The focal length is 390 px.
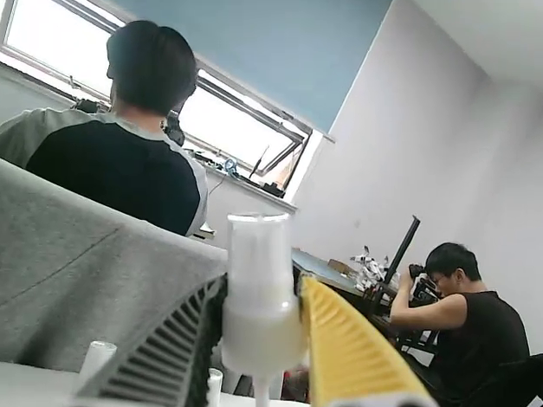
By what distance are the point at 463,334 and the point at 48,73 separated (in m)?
1.75

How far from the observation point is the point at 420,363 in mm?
1468

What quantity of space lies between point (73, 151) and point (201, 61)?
3.325ft

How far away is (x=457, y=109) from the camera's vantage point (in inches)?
86.41

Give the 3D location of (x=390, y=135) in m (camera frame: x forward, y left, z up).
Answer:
(2.056, -0.624, 0.357)

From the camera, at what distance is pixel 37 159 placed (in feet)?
2.26

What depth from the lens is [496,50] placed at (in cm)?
203.7

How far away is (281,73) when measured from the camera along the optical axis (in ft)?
5.65

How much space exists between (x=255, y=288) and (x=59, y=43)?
5.624 feet

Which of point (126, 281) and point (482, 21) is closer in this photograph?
point (126, 281)

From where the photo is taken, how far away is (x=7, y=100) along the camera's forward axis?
1.45m

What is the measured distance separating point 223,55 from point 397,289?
1209 mm

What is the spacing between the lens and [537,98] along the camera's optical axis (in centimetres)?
212.7

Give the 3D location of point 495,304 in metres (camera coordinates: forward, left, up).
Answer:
(1.276, -0.730, -0.329)

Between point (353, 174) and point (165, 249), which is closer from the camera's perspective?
point (165, 249)

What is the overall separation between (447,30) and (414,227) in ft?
3.50

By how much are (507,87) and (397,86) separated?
28.05 inches

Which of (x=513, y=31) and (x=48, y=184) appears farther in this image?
(x=513, y=31)

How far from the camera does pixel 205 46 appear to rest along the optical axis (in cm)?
157.6

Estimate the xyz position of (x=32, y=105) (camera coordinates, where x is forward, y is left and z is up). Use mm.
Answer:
(1477, 899, 370)

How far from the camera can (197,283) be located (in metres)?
0.48
